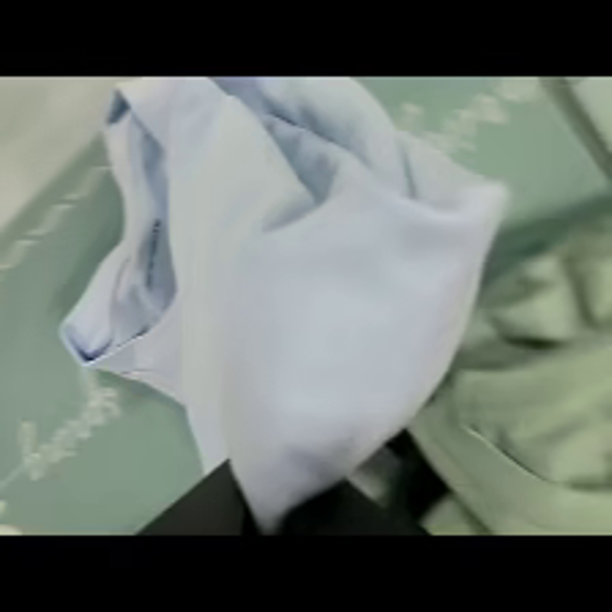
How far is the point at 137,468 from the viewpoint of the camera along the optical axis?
457mm

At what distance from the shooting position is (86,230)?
427mm

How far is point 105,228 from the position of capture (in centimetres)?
42.3

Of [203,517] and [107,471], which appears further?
[107,471]

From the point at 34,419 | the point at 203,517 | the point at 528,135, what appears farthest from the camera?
the point at 34,419

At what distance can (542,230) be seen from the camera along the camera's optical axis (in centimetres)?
36.3

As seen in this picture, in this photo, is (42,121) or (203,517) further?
(42,121)

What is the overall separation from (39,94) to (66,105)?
2.1cm

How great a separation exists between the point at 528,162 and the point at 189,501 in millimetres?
303

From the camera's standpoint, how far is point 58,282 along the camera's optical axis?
439 millimetres

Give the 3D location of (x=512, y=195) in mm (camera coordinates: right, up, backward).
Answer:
(142, 84, -363)

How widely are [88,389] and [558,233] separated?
1.062 feet

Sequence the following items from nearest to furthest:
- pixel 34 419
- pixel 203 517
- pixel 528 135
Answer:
pixel 203 517 < pixel 528 135 < pixel 34 419

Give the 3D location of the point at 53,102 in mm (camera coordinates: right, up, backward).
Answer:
(-141, 158, -416)

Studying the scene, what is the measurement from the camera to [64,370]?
45.2 centimetres

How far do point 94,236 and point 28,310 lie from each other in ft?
0.250

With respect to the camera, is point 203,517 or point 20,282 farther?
point 20,282

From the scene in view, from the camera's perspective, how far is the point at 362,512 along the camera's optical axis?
0.143 metres

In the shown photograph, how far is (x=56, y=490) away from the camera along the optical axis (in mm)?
473

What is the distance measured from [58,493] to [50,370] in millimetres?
95

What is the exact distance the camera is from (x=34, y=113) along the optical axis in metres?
0.421

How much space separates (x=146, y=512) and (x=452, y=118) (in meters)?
0.337

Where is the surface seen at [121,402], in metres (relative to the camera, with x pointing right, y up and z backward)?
(-0.103, -0.044, -0.447)
